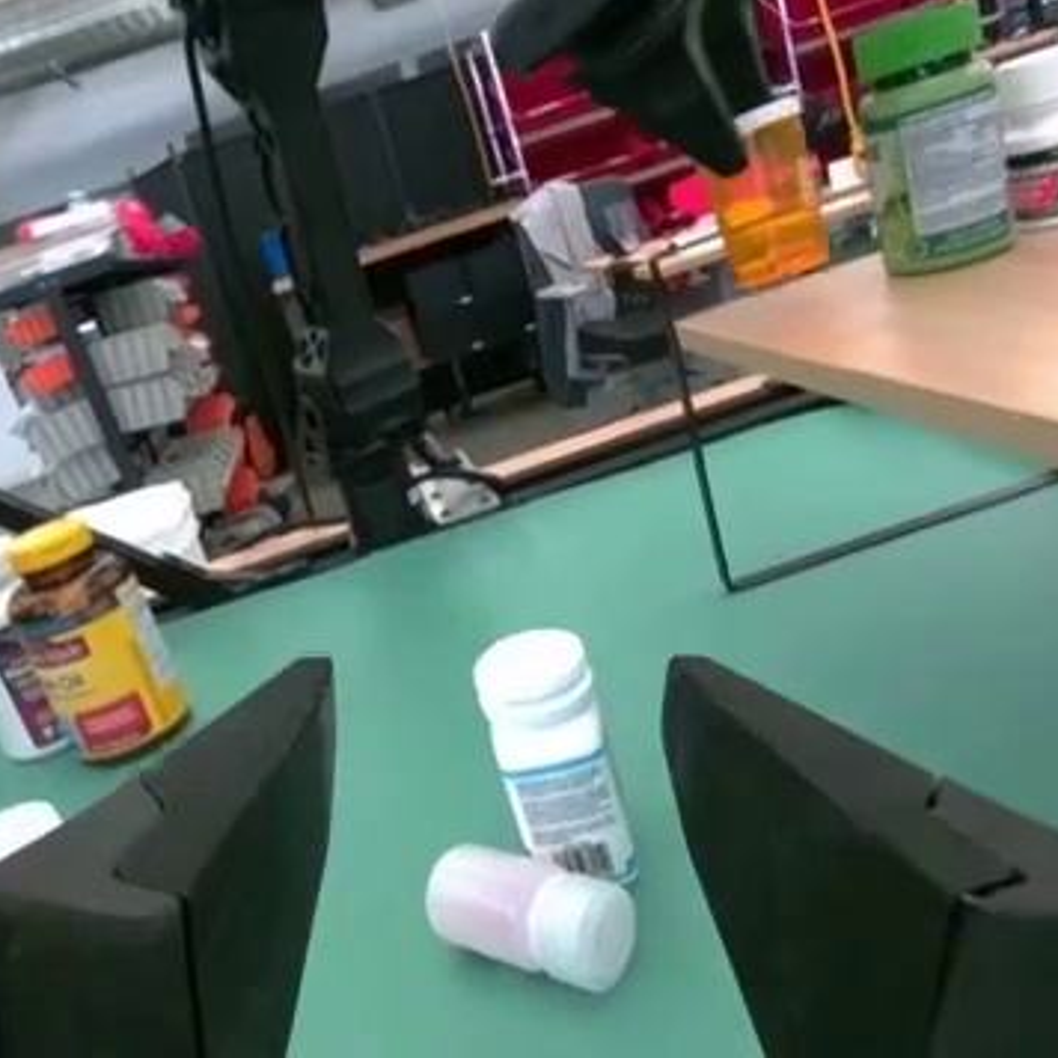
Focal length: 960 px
If a robot asked for the rightmost of the white bottle at pixel x=530, y=670 and the purple label at pixel x=7, y=652 picked the white bottle at pixel x=530, y=670, did it make a mistake?
No.

Switching sharp focus from the white bottle at pixel x=530, y=670 to the purple label at pixel x=7, y=652, should the focus distance move nearer or farther?
Farther.

Which way do you tap the white cap at pixel x=583, y=922, right or left in this view, to close the gap between it and the purple label at pixel x=7, y=652?
Left.

If the white cap at pixel x=583, y=922 is ranked as more distant from the camera than the purple label at pixel x=7, y=652, is that ranking wrong or correct?
Wrong.

